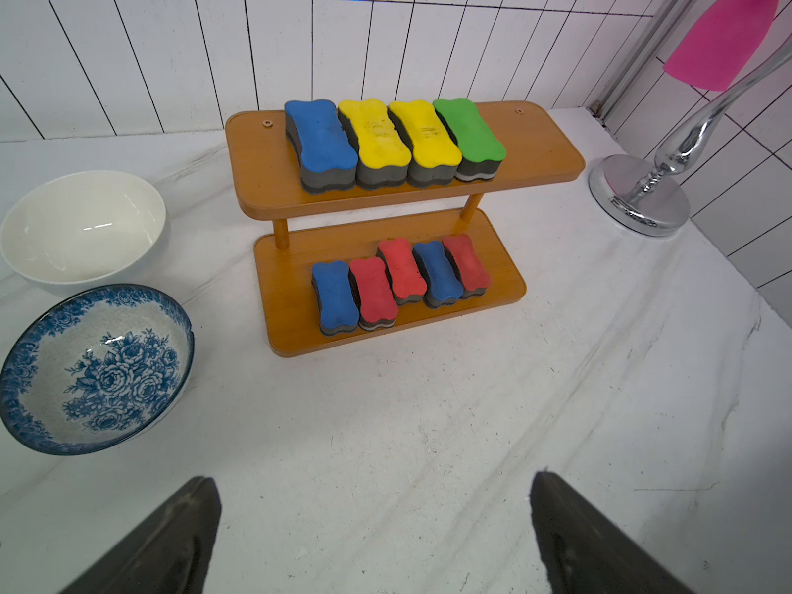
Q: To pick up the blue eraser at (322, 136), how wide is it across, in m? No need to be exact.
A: I'd estimate 0.04m.
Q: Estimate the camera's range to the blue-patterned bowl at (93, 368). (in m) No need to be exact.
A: About 0.27m.
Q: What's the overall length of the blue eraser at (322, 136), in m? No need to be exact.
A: I make the blue eraser at (322, 136) about 0.07m.
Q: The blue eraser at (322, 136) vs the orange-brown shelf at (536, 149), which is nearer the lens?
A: I'd say the blue eraser.
